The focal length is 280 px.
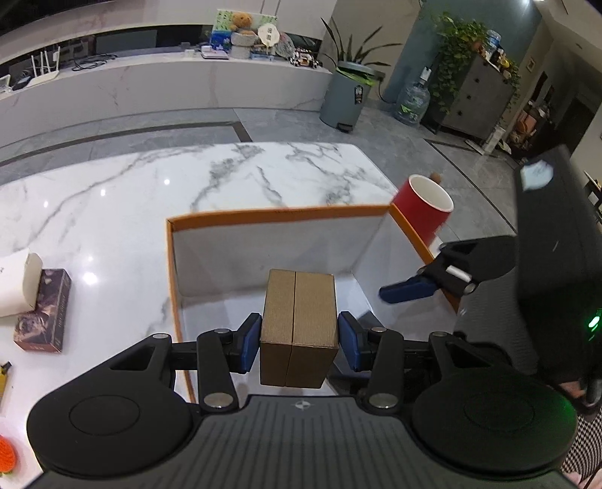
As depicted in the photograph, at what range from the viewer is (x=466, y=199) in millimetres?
1545

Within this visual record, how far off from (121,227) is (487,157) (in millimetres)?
3312

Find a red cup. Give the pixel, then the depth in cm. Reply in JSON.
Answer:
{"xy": [425, 211], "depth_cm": 33.6}

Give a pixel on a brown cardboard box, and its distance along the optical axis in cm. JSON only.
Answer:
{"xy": [301, 316], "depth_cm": 13.0}

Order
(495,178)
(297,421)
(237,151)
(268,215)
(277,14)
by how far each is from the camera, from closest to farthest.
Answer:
(297,421)
(268,215)
(237,151)
(277,14)
(495,178)

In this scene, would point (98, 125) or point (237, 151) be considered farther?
point (98, 125)

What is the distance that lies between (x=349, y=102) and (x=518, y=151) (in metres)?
3.514

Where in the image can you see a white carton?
(15, 286)

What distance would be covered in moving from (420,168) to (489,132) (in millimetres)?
1888

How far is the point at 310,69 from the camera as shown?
139.9 centimetres

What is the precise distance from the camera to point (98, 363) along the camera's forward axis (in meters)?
0.194

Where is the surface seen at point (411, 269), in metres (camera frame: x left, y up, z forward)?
(-0.104, -0.013, 0.250)

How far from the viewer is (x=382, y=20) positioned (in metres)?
1.402

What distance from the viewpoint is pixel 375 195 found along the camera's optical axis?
47.0 centimetres

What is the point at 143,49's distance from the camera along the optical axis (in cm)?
109.8

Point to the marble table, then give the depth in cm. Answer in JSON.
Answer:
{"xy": [113, 211], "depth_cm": 30.2}

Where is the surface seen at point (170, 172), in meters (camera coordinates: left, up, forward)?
(0.188, 0.120, 0.372)

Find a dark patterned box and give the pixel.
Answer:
[43, 312]

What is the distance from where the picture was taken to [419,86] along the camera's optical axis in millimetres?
1846

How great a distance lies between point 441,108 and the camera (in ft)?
6.590

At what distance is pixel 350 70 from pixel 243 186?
137.1 cm

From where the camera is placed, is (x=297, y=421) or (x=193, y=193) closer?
(x=297, y=421)
